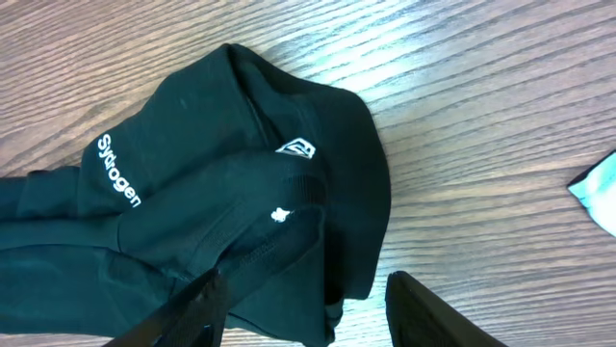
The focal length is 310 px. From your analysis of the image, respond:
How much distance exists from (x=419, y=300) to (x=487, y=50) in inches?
7.08

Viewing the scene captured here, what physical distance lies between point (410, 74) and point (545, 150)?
0.097 m

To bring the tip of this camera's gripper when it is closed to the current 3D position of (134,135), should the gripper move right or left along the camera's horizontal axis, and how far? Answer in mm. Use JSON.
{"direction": "left", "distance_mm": 123}

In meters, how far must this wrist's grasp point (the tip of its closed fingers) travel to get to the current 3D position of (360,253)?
0.133

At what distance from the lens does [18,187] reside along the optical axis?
0.271 metres

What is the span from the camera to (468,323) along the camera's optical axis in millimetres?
62

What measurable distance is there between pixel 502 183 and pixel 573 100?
6.2cm

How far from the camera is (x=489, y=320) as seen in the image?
22.1 centimetres

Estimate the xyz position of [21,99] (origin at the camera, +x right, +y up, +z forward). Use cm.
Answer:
(-24.1, 6.1, 26.3)

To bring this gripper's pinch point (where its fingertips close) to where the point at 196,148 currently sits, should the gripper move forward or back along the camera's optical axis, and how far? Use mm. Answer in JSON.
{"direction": "forward", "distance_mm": 116}

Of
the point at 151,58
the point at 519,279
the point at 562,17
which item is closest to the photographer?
the point at 562,17

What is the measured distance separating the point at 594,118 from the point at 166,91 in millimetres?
269

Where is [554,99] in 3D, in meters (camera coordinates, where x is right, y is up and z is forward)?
(0.152, 0.044, 0.188)

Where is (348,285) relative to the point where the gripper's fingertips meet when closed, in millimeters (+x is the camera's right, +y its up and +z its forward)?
(32, -48, 132)

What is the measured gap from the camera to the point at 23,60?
25.5 centimetres

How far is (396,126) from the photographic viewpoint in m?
0.209

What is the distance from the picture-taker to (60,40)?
246 mm

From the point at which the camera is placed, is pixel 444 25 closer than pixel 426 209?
Yes

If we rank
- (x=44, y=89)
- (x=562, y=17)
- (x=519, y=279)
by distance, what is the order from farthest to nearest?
(x=44, y=89) → (x=519, y=279) → (x=562, y=17)

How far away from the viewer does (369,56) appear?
204mm

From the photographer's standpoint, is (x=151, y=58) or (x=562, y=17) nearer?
(x=562, y=17)

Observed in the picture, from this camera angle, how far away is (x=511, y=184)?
20.1 cm

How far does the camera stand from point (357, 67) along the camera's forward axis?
207 mm

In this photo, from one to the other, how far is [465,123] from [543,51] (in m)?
0.059

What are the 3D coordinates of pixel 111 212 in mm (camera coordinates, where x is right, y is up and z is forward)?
(-151, -31, 241)

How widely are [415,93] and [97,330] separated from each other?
0.323 meters
